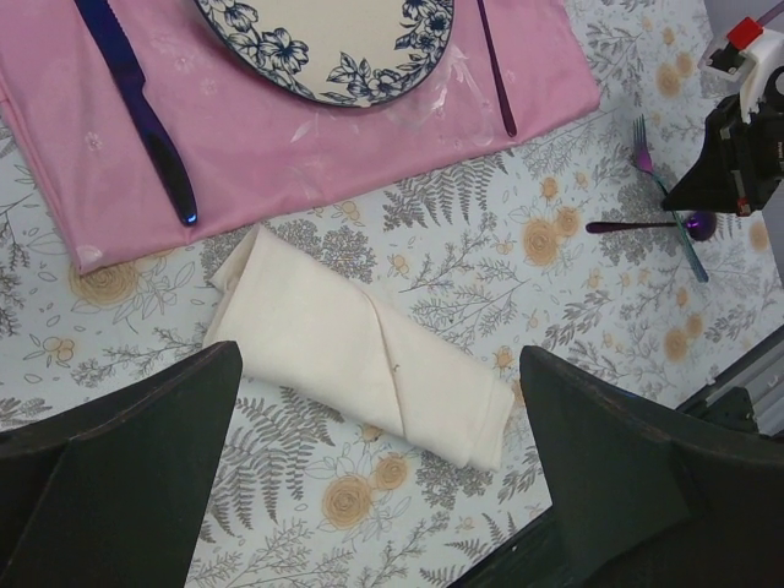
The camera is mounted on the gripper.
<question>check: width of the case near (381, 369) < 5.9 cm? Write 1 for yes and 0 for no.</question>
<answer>0</answer>
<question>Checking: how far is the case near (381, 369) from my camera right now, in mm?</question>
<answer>Roughly 351 mm.</answer>
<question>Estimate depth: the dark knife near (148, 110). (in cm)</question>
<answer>The camera is 31.9 cm from the dark knife near (148, 110).</answer>
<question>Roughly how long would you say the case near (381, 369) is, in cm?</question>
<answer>Around 26.0 cm long.</answer>
